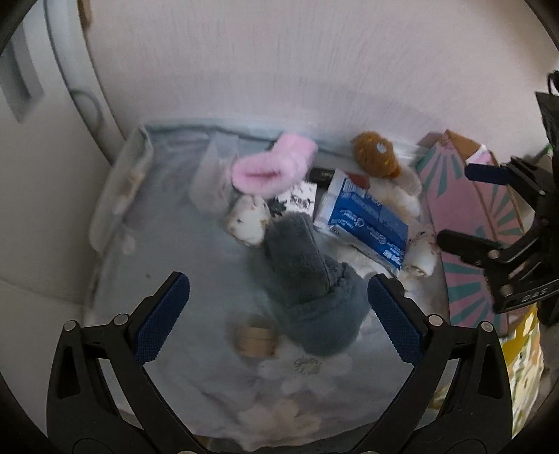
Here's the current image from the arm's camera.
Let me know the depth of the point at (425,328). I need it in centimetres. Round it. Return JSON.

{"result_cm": 6}

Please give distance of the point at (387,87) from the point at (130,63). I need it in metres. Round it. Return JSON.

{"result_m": 0.35}

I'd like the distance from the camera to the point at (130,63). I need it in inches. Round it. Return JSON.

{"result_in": 7}

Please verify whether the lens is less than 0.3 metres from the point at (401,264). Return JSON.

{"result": true}

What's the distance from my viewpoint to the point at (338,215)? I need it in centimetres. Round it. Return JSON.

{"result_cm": 25}

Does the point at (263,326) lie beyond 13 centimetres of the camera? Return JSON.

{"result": true}

